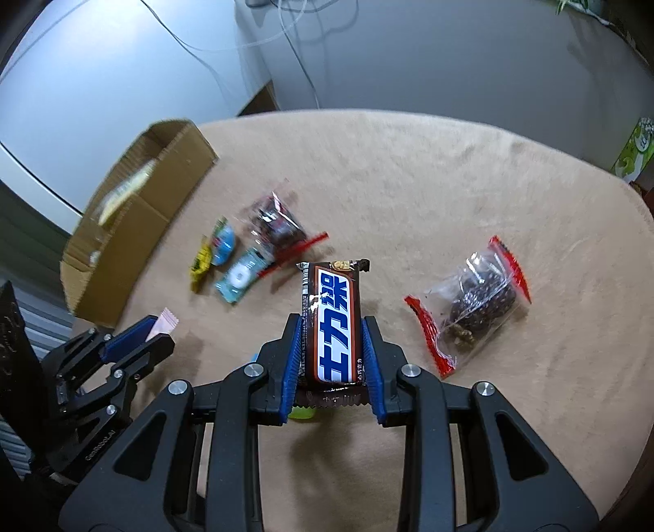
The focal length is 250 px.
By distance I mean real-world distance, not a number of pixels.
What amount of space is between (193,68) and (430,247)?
59.8cm

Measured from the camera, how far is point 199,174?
0.257 meters

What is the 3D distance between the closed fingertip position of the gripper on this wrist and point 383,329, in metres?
0.043

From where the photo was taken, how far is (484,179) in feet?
0.585

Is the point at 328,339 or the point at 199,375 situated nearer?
the point at 328,339

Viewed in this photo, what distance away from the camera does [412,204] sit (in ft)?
0.609

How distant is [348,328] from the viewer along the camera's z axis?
0.365 ft

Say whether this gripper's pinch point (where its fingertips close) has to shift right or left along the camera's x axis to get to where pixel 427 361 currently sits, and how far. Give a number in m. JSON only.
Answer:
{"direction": "right", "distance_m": 0.060}

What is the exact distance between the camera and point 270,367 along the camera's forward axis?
8.2 cm

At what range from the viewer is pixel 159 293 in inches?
8.29

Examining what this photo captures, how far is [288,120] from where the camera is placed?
267 mm

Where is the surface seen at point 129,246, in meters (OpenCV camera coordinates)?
(-0.208, -0.013, 0.203)

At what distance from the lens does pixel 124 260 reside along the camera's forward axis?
7.92 inches

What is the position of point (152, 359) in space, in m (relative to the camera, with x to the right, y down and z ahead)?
(-0.119, 0.068, 0.129)

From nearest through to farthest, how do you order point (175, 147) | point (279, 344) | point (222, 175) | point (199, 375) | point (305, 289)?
point (279, 344)
point (305, 289)
point (199, 375)
point (175, 147)
point (222, 175)

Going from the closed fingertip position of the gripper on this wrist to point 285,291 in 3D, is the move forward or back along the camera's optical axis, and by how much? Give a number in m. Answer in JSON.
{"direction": "forward", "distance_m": 0.052}

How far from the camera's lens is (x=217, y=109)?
496mm

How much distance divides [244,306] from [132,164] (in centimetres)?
32.3

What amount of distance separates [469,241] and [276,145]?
0.214 meters

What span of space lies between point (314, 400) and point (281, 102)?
85.1cm

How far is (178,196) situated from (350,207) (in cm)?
19.5

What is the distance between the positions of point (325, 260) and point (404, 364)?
0.365 ft

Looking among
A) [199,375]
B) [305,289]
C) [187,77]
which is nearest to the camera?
[305,289]

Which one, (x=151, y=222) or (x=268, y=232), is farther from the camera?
(x=151, y=222)

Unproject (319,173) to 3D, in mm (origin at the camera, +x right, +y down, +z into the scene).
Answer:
(-8, -77, 219)

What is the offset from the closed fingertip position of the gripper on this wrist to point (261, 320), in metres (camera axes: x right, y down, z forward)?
(-0.051, 0.008, 0.047)

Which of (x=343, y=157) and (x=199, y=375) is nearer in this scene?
(x=199, y=375)
